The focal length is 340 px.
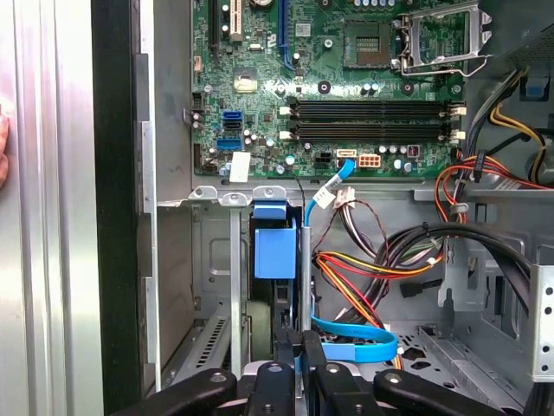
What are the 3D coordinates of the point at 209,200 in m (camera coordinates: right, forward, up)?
(-0.035, 0.178, 0.006)

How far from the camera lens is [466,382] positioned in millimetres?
236

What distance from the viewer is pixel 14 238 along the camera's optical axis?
0.343 meters

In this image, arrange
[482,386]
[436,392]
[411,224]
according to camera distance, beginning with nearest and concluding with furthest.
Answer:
1. [436,392]
2. [482,386]
3. [411,224]

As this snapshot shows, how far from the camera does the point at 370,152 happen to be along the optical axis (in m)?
0.308

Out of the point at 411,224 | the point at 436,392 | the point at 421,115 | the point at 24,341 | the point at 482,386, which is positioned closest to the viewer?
the point at 436,392

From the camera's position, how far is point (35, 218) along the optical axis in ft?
1.123

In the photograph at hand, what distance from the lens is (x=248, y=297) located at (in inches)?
7.30

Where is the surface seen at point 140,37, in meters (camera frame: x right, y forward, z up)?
(-0.065, 0.161, 0.083)

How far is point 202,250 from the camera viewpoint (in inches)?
13.15

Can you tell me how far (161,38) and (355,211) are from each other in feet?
0.703

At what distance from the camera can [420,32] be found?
0.302 meters

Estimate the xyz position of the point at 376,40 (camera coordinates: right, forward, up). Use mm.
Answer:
(89, 304, 154)

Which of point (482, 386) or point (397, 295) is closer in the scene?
point (482, 386)

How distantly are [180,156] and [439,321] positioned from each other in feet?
0.950

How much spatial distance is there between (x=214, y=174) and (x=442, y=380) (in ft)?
0.815

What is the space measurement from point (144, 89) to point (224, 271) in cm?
20.8

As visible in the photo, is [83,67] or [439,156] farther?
[83,67]

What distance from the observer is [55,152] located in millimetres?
338

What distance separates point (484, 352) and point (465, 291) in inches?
2.02

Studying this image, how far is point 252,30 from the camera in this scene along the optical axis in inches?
12.10

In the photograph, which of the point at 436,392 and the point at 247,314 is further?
the point at 247,314

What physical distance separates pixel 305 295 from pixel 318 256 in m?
0.108
